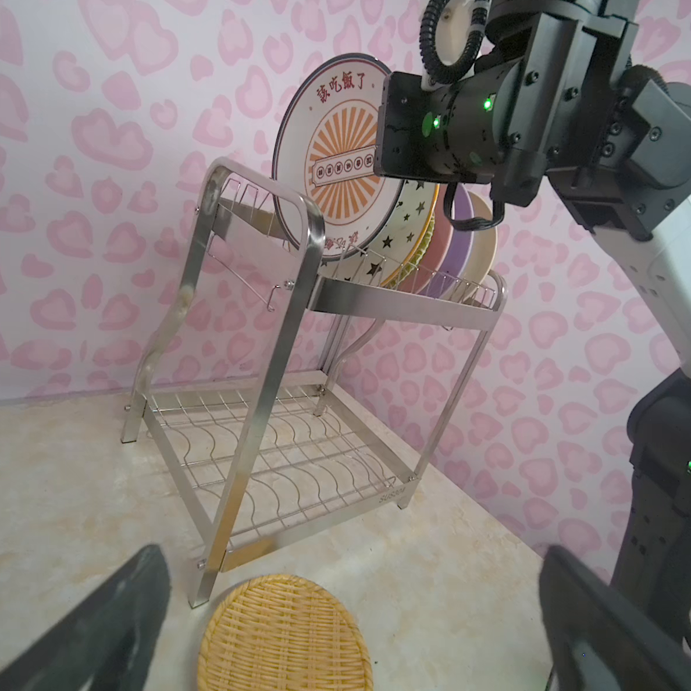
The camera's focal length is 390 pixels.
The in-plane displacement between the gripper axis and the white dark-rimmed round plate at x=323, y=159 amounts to 33mm to the left and 62mm up.
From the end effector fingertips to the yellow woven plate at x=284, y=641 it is 410mm.
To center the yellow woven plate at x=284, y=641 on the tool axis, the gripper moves 71mm to the left and 365mm down.
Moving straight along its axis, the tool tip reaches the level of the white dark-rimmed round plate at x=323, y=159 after 444mm.
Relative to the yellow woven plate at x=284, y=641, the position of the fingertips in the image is higher.
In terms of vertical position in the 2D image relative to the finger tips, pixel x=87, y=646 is further down.
